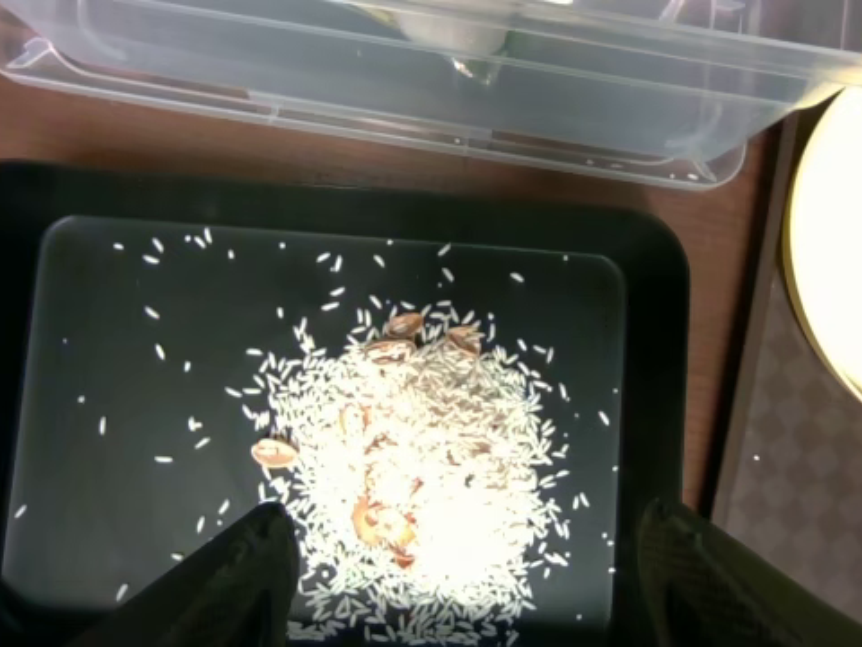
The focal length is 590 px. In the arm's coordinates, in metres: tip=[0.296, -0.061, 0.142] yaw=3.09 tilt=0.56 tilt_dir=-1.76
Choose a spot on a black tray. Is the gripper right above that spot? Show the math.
Black tray: pixel (33, 218)
Going straight down, the gripper lands at: (429, 442)
Gap right in the image ≈ -0.160 m
Gap up in the image ≈ 0.088 m
Image right, in the arm's axes = (cos(yaw), sin(yaw)) = (cos(3.09), sin(3.09)) = (-0.999, 0.052)
Image up, in the arm's axes = (-sin(yaw), cos(yaw)) = (-0.052, -0.999)
Move = gap right × image right + gap up × image up = -0.160 × (-0.999, 0.052) + 0.088 × (-0.052, -0.999) = (0.155, -0.096) m
New position = tip + move = (0.296, -0.061) + (0.155, -0.096) = (0.451, -0.157) m
Length of the move = √(0.155² + (-0.096)²) = 0.182 m
Lined up (within 0.02 m)? 0.182 ≥ 0.02, so no
